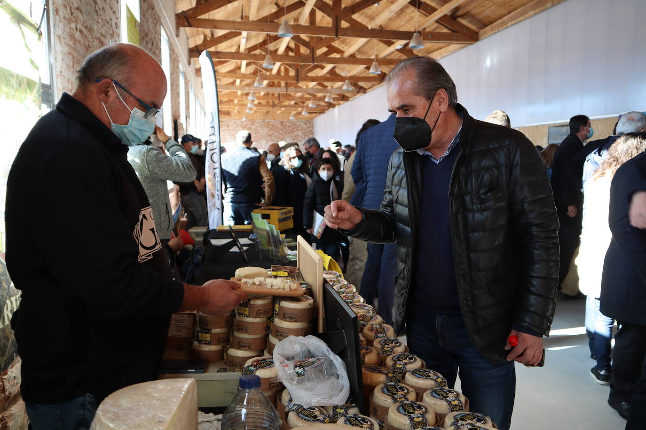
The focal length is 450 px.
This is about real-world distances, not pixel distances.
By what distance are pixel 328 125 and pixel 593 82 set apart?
18947 millimetres

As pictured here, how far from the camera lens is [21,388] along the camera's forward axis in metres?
1.26

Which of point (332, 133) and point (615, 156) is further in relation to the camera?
point (332, 133)

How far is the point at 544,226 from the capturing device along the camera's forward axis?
5.15 feet

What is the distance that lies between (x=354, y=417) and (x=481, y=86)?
10.2m

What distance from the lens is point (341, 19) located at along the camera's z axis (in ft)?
37.0

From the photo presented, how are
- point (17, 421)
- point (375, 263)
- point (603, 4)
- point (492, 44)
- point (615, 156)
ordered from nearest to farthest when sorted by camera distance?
point (17, 421)
point (615, 156)
point (375, 263)
point (603, 4)
point (492, 44)

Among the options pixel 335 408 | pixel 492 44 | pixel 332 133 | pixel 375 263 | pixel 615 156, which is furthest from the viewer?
pixel 332 133

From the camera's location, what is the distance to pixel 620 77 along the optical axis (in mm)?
6660

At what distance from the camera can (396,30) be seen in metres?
12.3

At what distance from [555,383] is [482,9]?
9.13 metres

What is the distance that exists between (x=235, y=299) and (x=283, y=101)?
82.8ft

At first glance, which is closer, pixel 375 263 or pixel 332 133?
pixel 375 263

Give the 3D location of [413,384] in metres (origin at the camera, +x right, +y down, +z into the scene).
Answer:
(0.27, 0.51, 1.35)

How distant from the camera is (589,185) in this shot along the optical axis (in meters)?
3.42

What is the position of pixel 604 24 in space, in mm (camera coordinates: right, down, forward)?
(4332, -2935, 6883)

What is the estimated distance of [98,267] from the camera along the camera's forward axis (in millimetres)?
1112

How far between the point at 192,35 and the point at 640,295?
1350 cm

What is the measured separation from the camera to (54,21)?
261 centimetres

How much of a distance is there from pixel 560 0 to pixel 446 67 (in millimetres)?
4147

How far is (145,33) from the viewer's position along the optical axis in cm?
576

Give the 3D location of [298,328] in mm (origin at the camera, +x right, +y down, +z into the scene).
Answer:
(-88, 406, 1600)

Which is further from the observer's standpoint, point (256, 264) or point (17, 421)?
point (256, 264)
